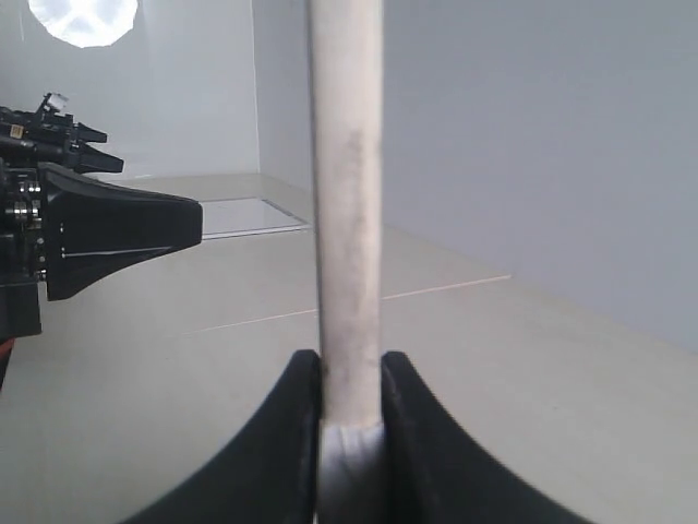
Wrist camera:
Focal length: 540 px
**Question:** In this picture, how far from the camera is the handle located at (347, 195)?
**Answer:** Close to 0.080 m.

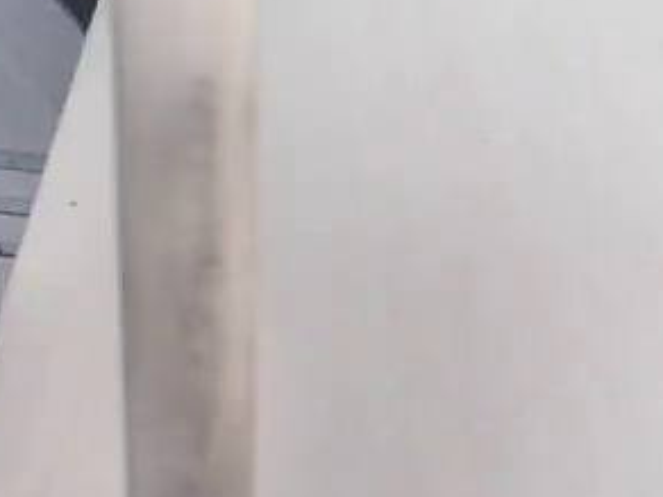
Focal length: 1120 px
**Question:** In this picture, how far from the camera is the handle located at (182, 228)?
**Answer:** Close to 0.080 m.

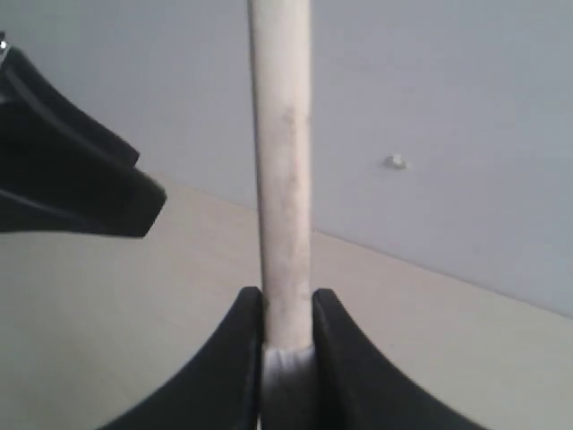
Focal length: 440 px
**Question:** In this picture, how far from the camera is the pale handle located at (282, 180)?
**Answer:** Close to 0.078 m.

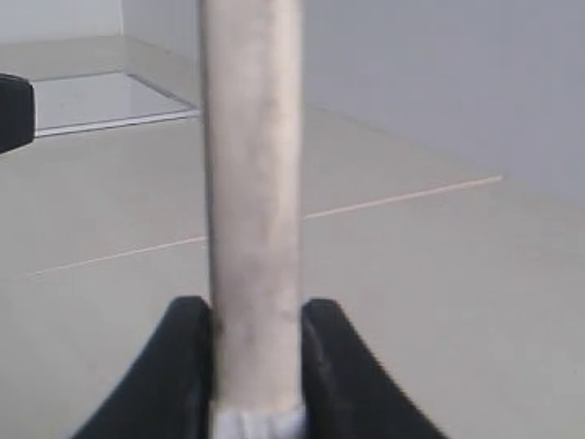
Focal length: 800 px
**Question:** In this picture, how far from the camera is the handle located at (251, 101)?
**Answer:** Close to 0.080 m.

